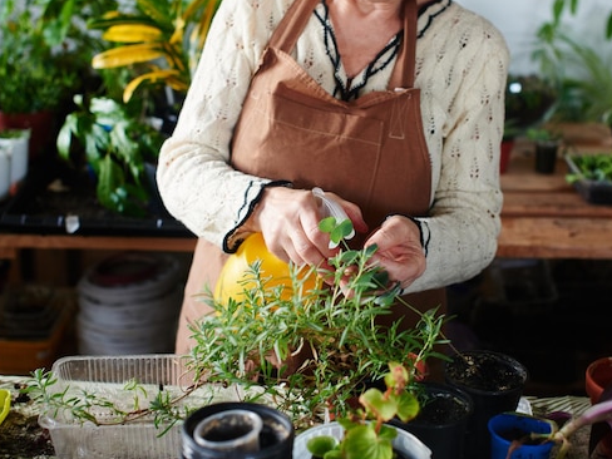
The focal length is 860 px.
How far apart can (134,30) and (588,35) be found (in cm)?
170

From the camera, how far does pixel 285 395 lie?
1235 millimetres

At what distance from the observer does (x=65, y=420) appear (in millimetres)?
1229

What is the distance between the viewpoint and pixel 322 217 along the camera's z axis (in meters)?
1.43

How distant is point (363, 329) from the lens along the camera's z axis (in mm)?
1183

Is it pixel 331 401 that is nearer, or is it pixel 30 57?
pixel 331 401

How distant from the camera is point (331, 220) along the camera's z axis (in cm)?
125

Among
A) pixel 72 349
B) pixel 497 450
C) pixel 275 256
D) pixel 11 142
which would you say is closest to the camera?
pixel 497 450

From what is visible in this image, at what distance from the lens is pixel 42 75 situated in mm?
2827

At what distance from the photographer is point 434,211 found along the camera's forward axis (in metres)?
1.70

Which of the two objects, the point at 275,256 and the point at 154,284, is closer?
the point at 275,256

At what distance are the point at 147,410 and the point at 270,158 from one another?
0.58m

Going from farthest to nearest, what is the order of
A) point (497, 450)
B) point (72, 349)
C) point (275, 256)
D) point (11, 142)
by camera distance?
point (72, 349) → point (11, 142) → point (275, 256) → point (497, 450)

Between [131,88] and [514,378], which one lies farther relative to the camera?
[131,88]

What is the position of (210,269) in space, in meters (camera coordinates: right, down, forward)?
(-0.20, 0.08, 1.75)

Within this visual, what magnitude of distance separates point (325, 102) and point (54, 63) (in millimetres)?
1643

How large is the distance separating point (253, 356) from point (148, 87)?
1.72m

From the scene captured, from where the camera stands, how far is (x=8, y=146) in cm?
251

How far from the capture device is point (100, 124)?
2526 mm

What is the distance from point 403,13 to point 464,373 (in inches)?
30.1

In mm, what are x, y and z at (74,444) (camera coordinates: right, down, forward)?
(-329, 306, 1215)

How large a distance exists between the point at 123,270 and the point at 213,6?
0.97 m

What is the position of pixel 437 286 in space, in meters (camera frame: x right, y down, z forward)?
(0.25, 0.11, 1.64)
